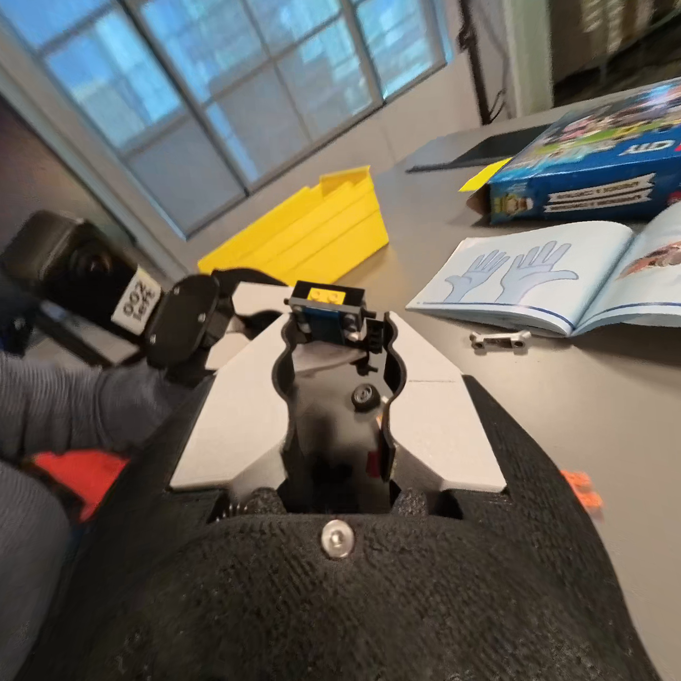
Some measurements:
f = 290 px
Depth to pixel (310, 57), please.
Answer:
It's 2.39 m away.
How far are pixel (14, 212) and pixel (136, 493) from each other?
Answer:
Straight line: 1.69 m.
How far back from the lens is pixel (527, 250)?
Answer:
Its depth is about 0.23 m.
